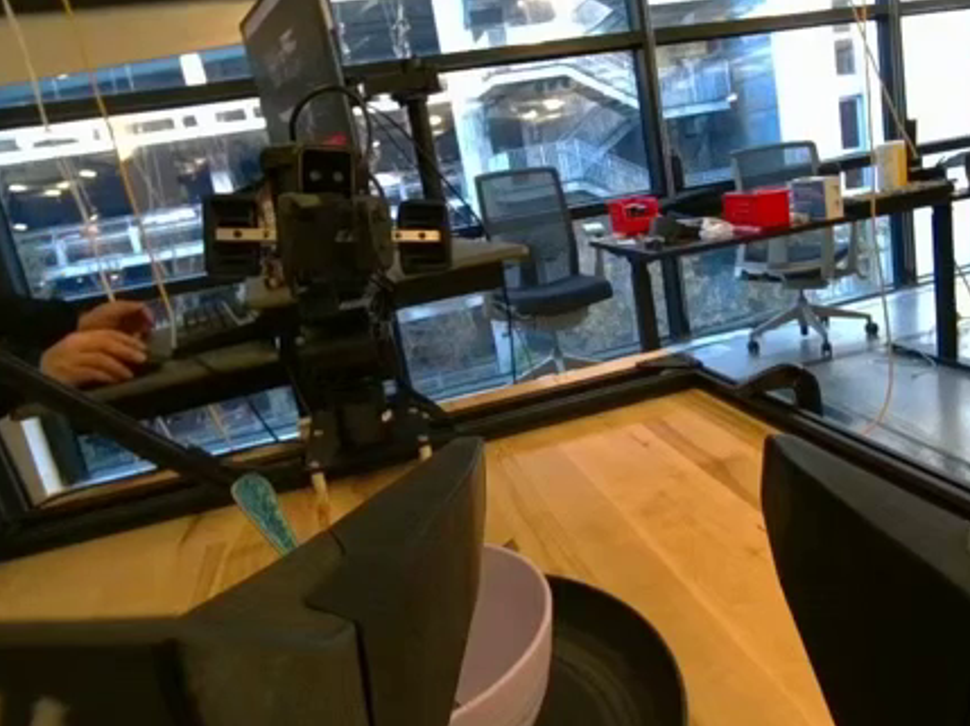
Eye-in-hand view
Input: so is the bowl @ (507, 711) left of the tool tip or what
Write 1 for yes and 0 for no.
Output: 1
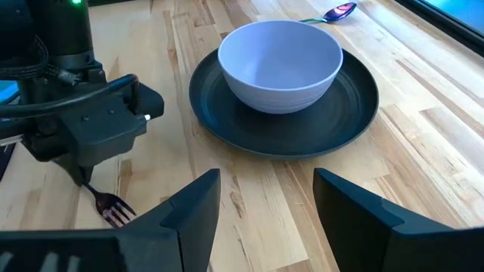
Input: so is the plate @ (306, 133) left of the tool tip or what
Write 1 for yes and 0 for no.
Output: 0
